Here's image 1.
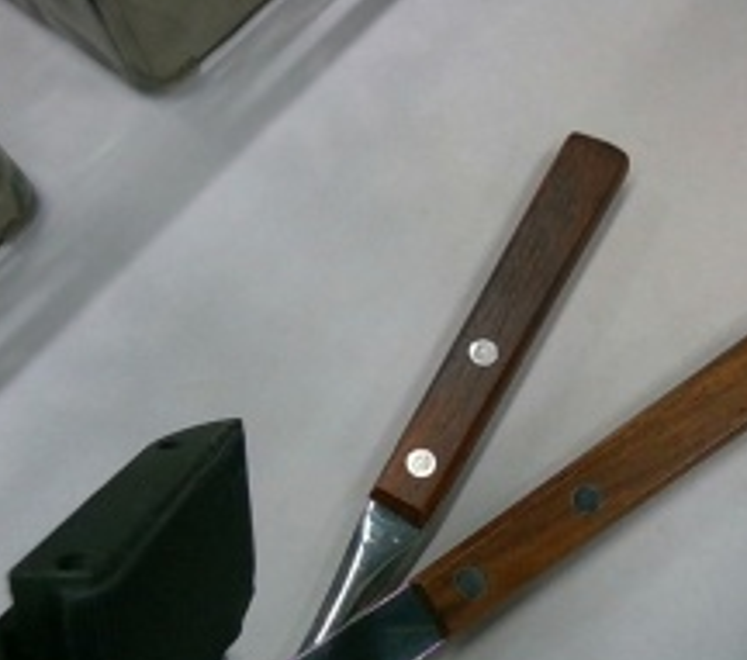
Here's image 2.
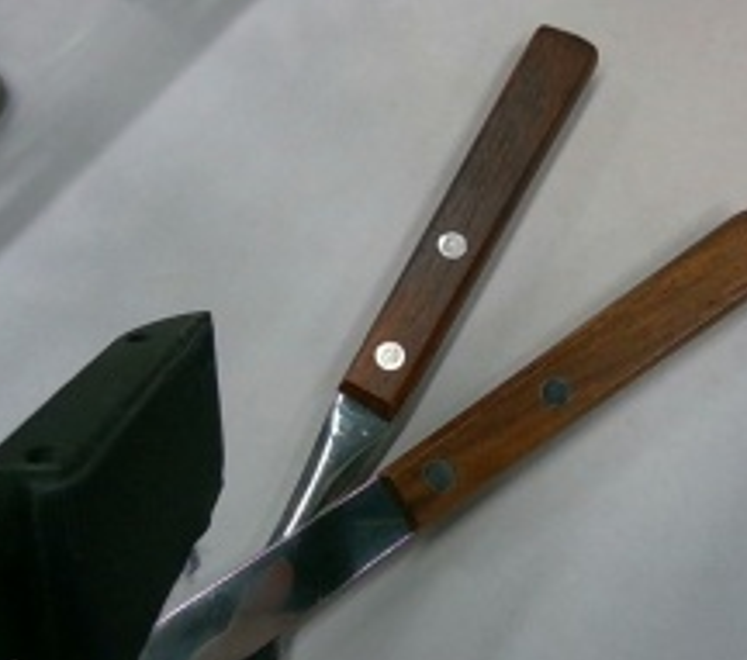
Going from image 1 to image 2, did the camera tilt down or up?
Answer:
down
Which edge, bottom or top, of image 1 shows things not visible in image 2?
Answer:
top
